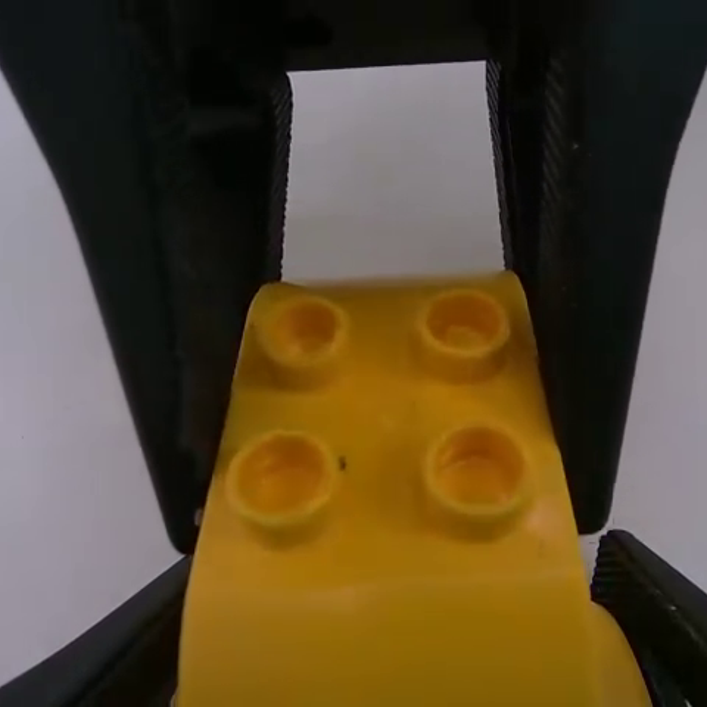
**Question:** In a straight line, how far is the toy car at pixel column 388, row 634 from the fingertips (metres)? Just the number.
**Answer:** 0.050

